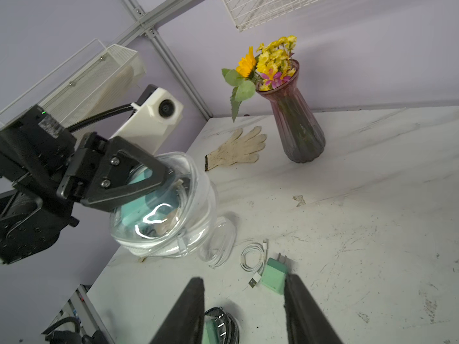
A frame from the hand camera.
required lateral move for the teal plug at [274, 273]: Right.
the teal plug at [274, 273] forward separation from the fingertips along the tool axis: 20.7 centimetres.
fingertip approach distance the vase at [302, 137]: 41.5 centimetres.
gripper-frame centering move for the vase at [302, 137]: 13.7 centimetres right, 8.7 centimetres down.
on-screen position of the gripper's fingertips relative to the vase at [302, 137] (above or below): Below.
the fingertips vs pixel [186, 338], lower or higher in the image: Higher.
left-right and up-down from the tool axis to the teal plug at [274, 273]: 5.8 centimetres right, 25.4 centimetres down.
